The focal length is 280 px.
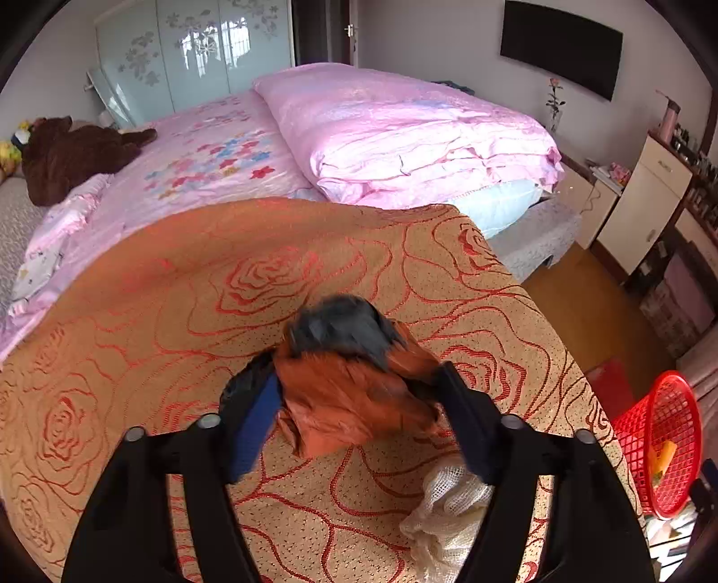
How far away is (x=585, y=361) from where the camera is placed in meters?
0.752

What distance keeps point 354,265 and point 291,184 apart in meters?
0.412

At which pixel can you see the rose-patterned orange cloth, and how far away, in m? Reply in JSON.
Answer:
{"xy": [180, 314], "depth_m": 0.170}

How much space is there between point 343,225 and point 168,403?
19.3 centimetres

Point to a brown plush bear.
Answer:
[72, 152]

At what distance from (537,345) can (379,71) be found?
157.8 cm

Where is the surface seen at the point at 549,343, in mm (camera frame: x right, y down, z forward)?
(135, 32, 161)

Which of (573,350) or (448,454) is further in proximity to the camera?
(573,350)

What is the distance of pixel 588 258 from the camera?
3.536 ft

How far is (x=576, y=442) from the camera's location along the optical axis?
0.057 metres

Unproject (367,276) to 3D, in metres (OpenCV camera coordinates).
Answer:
(0.006, -0.016, 0.194)

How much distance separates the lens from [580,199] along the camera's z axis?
1036 mm

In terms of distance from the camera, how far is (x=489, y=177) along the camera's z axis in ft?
1.938

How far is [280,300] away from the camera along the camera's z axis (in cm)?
17.9

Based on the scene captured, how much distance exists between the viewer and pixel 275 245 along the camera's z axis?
0.709 ft

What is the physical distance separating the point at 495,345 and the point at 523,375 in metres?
0.027

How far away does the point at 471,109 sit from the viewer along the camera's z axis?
58.5cm

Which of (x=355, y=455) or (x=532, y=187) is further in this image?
(x=532, y=187)

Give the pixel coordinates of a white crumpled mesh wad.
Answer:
(449, 511)

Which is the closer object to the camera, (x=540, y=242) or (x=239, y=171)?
(x=239, y=171)
